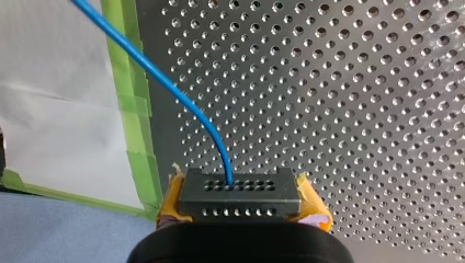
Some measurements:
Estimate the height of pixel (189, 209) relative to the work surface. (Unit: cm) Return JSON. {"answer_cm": 23.2}
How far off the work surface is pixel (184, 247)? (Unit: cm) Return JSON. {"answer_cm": 26.2}
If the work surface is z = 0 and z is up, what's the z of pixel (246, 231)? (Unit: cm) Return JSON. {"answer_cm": 25.3}
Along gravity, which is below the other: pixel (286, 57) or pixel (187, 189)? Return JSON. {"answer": "pixel (286, 57)"}
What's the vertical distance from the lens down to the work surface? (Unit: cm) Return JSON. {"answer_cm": 30.6}
